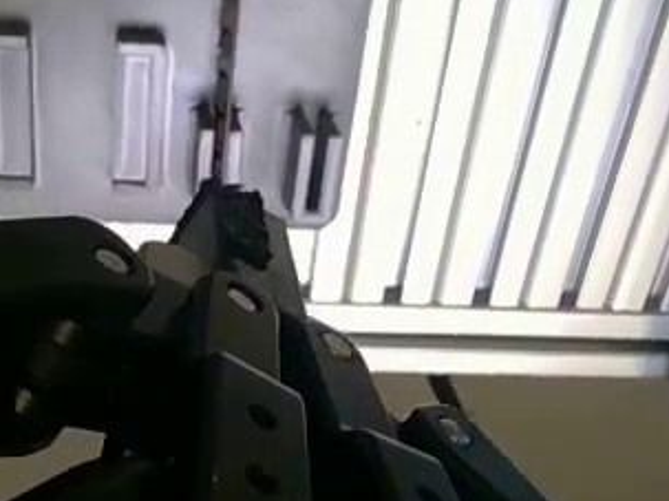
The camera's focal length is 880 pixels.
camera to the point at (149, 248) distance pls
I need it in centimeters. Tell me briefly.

The point at (149, 248) has a depth from the camera of 12.5 centimeters.

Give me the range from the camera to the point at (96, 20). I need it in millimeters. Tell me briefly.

From the lens, the point at (96, 20) is about 296 millimeters away.

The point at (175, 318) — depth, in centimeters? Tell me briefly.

The point at (175, 318) is at a depth of 10.7 centimeters.

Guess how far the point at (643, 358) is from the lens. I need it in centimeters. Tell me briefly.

The z-distance from the camera to the point at (643, 358) is 42.2 centimeters.

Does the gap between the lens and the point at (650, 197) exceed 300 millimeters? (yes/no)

Yes.

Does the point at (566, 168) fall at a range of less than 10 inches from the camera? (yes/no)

No.

